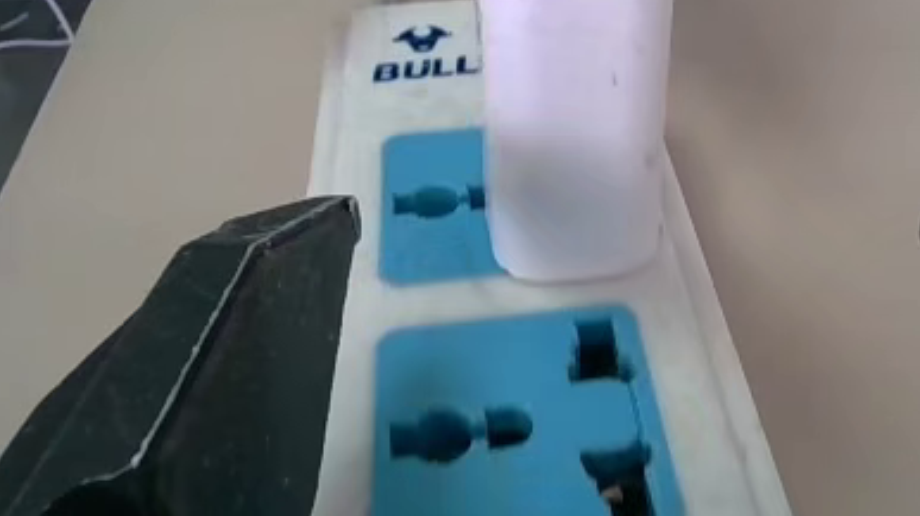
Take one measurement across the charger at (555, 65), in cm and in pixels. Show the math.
Real span ≈ 2.5 cm
Edges: (481, 70), (669, 59)
Apparent span = sqrt((669 - 481)^2 + (70 - 59)^2) = 188 px
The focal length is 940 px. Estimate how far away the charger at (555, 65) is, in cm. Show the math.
Depth = focal length * real span / apparent span = 940 * 2.5 / 188 = 12.5 cm
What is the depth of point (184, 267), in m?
0.07
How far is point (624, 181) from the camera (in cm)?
13.2
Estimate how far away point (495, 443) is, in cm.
12.5
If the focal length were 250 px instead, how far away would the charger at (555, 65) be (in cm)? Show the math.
Depth = focal length * real span / apparent span = 250 * 2.5 / 188 = 3.3 cm
